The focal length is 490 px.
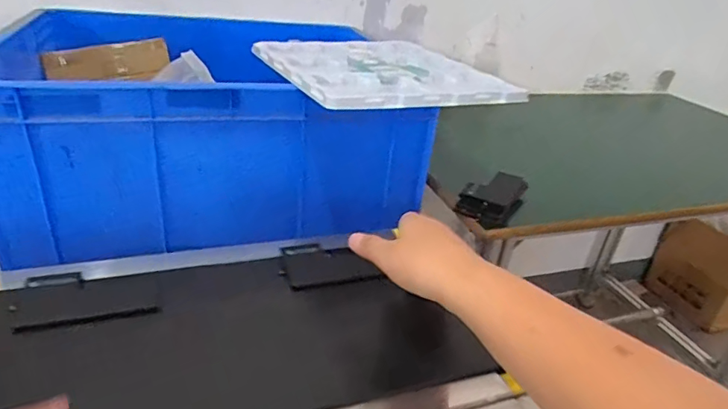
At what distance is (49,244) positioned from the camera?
0.594 m

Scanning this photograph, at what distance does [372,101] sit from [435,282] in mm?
256

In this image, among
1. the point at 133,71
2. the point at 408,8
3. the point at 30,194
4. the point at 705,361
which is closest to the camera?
the point at 30,194

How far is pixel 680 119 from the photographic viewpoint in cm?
141.7

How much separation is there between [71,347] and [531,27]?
46.90 inches

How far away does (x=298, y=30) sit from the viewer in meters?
0.983

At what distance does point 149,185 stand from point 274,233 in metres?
0.171

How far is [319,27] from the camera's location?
98.4 cm

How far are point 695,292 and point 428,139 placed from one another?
148.7 centimetres

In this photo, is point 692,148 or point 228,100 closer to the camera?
point 228,100

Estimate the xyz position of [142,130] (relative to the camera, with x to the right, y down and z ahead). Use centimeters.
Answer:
(-25.7, -8.6, 56.9)

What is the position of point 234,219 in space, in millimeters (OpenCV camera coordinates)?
(-174, 20, 658)

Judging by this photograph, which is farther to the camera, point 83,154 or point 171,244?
point 171,244

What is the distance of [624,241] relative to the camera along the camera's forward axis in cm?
196.6

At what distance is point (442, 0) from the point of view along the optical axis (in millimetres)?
1081

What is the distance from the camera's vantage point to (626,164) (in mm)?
1560

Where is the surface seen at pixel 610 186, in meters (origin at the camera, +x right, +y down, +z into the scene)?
(0.854, -0.061, 1.695)

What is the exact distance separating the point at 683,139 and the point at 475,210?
44.83 inches

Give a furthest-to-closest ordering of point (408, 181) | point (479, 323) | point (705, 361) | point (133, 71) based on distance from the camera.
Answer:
point (705, 361)
point (133, 71)
point (408, 181)
point (479, 323)

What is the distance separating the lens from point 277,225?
0.676 m

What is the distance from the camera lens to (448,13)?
3.617 feet

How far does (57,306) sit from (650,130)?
1.597 meters

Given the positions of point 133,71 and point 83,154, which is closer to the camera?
point 83,154
